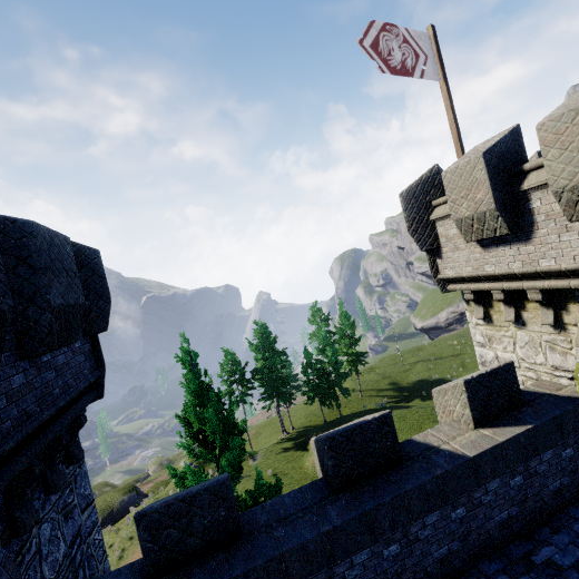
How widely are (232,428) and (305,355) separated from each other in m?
28.1

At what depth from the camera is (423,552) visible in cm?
595

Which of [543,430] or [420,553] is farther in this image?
[543,430]

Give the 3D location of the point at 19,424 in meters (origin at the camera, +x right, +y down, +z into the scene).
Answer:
(-3.23, 1.61, 4.67)

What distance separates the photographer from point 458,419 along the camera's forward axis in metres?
7.40

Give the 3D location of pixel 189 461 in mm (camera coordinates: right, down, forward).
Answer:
(-10163, 17739, 39373)

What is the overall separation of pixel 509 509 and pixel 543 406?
208 centimetres

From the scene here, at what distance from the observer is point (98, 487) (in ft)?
209

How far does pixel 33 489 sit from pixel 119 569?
183 centimetres

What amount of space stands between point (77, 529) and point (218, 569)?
9.76 feet

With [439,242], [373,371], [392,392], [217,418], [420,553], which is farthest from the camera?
[373,371]

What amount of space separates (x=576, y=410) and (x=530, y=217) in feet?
12.8

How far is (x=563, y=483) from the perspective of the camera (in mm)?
6696

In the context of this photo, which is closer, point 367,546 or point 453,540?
point 367,546

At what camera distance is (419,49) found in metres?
8.93

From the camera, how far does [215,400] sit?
11.8m

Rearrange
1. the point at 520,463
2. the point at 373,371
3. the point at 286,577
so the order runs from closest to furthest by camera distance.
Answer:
the point at 286,577
the point at 520,463
the point at 373,371

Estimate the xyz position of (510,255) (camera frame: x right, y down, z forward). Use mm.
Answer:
(4944, -769, 7567)

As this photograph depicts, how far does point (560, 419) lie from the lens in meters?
6.71

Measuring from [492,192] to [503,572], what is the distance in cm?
674

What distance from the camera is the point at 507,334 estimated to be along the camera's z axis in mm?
8869

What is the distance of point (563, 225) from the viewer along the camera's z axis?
246 inches

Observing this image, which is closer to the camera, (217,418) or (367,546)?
(367,546)
